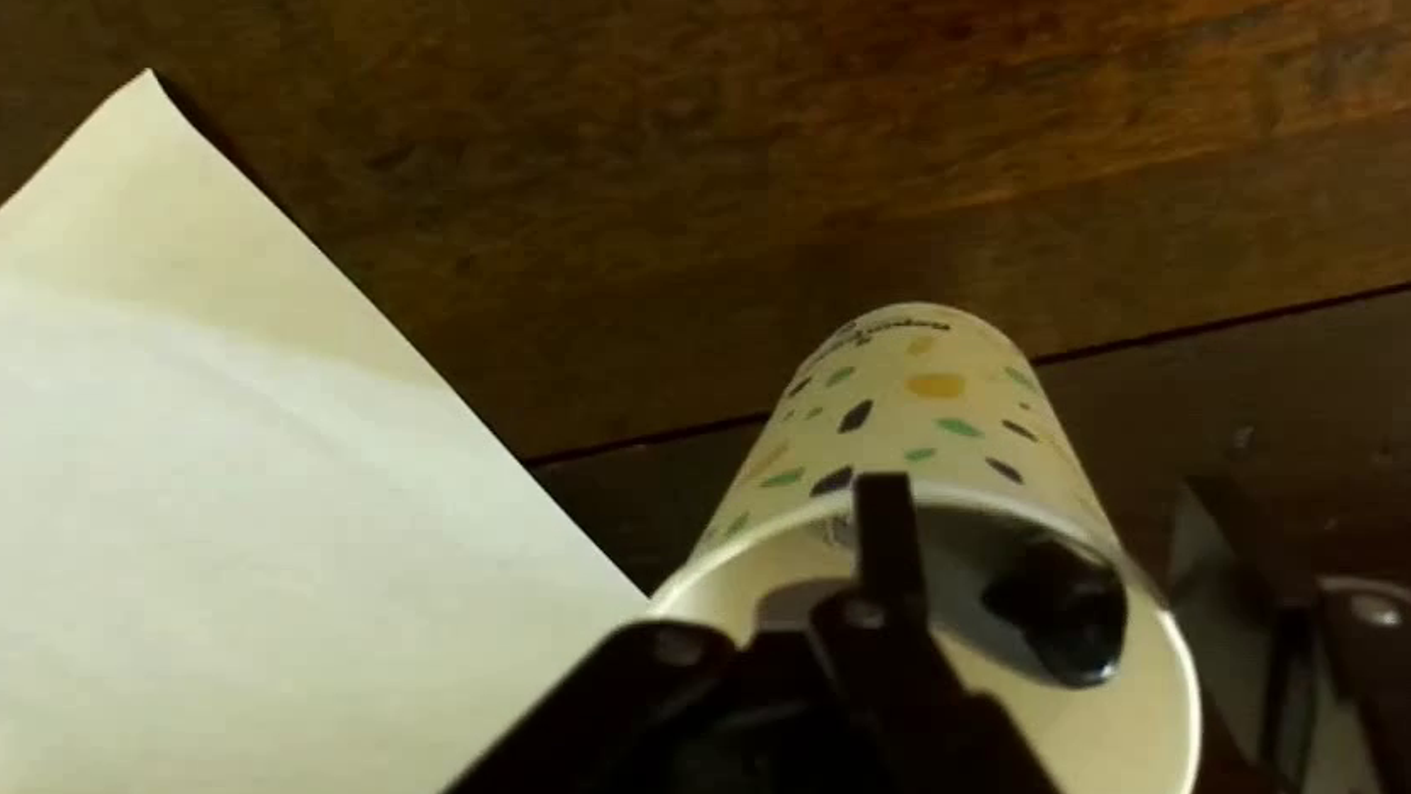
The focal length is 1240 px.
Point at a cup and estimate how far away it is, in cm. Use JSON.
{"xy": [926, 414], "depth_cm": 20.2}
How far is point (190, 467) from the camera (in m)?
0.314
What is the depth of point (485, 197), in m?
0.274
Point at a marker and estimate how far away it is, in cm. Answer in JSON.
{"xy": [1072, 615], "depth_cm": 17.3}
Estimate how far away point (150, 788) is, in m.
0.370
